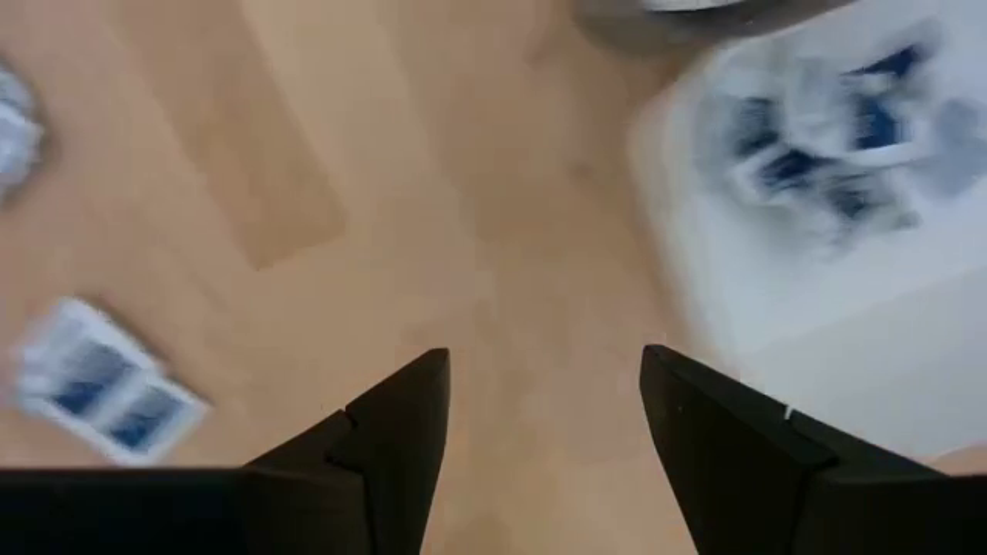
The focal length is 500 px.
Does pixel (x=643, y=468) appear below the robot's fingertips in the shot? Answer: yes
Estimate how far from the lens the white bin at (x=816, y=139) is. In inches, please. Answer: 7.9
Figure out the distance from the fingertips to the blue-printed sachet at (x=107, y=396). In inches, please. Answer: 8.5
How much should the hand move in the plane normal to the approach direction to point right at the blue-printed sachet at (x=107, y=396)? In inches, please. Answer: 7.2 left; 2.8 down
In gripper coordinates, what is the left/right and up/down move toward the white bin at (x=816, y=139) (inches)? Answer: 4.7 right; 1.5 up
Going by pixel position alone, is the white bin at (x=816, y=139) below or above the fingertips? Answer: above
